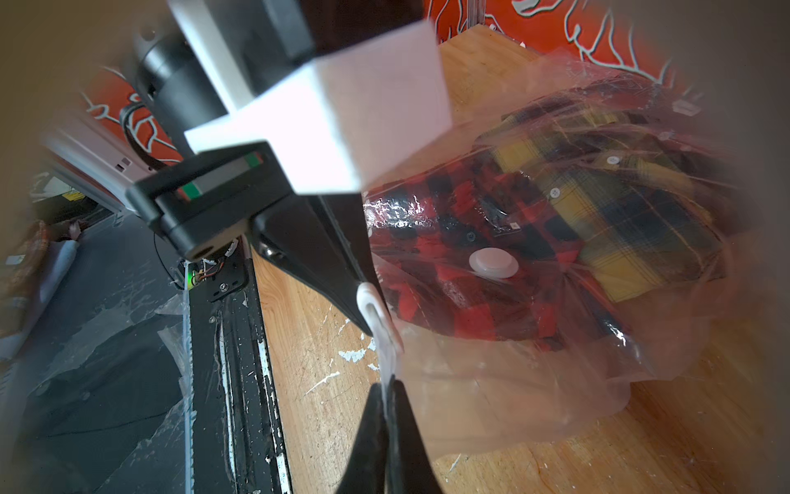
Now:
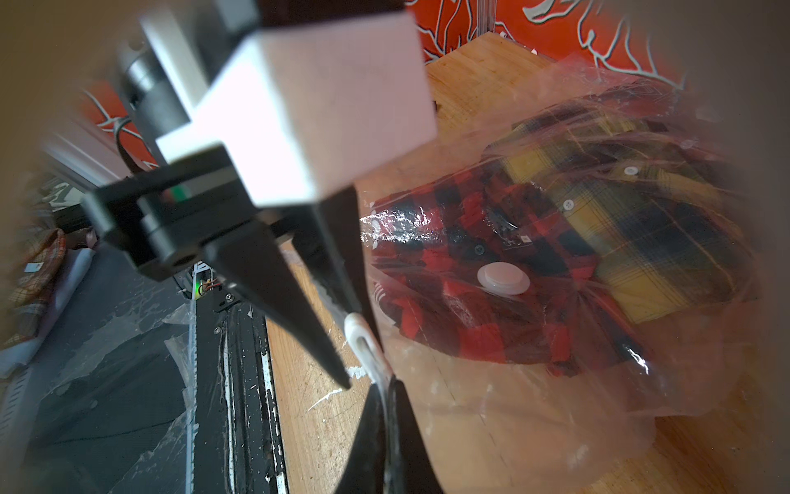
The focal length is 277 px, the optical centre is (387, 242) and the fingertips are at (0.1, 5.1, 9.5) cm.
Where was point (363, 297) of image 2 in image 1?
[371, 273]
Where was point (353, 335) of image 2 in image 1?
[363, 301]
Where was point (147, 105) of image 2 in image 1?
[166, 95]
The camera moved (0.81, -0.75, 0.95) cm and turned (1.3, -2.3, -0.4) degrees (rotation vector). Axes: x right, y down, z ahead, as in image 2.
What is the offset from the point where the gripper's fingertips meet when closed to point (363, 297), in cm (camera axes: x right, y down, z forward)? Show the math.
Match in image 1: (371, 273)
Lens distortion: small, but non-square pixels can throw off triangulation
Depth ~ 12.8 cm
Right of the camera = (x - centre x) * depth / focal length = (363 - 387) * 12.8 / 277 = -1.1 cm
Down from the camera = (y - centre y) * depth / focal length = (297 - 242) * 12.8 / 277 = 2.5 cm
Offset = (right, down, depth) - fingertips = (-1.1, 2.5, 12.8) - (0.1, 5.1, 9.5) = (-1.2, -2.6, 3.3) cm
Would the fingertips close on that exact spot? no
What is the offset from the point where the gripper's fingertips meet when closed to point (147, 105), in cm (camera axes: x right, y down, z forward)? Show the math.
Match in image 1: (166, 95)
Lens distortion: small
Without the rotation = (166, 95) rotated by (-1.3, 2.3, 0.4) degrees = (187, 106)
Shift in x = 187 - 147 = 40 px
Pixels from centre = 187 - 387 = -200 px
Depth = (focal length * move right - pixels from centre * move ahead) / shift = (277 * 0.81 - (-200) * 0.95) / 40 = (224.37 - (-190)) / 40 = 414.37 / 40 = 10.4 cm
Right of the camera ~ -9.0 cm
Down from the camera ~ -4.7 cm
Offset = (right, down, depth) - fingertips = (-9.0, -4.7, 10.4) - (0.1, 5.1, 9.5) = (-9.1, -9.8, 0.9) cm
Would the fingertips close on that exact spot? no
